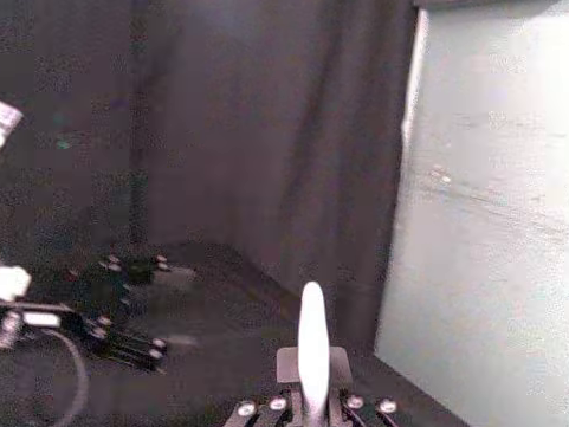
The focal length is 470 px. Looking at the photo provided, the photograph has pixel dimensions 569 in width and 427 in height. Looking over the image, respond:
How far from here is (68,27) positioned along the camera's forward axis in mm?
687

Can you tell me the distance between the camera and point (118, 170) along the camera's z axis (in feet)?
2.593

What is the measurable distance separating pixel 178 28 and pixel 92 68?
0.151 m

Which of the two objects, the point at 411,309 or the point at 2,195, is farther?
the point at 411,309

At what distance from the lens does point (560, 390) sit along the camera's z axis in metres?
0.677

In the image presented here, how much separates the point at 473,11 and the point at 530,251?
0.400 m

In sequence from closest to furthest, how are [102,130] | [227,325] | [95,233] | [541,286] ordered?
[227,325], [541,286], [102,130], [95,233]

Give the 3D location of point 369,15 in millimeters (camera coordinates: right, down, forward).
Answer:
(154, -357, 823)

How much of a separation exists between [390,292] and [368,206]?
18.5cm

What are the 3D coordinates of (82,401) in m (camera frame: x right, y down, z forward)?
(-0.183, 0.170, 0.426)

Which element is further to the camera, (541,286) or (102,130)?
(102,130)

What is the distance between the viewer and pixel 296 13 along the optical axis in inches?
31.52

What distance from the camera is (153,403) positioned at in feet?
1.428

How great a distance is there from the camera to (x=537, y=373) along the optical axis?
2.307 ft

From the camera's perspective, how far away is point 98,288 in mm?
373

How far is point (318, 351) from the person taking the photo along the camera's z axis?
0.172 m

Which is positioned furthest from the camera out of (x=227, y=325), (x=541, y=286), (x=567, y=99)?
(x=541, y=286)

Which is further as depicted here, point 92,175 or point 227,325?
point 92,175

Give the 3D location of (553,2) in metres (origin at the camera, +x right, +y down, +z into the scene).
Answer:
(0.385, -0.302, 0.651)

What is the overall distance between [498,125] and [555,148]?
9.6 centimetres

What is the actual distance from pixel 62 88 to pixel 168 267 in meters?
0.451

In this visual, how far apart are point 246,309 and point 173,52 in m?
0.437

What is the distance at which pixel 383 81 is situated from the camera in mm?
844
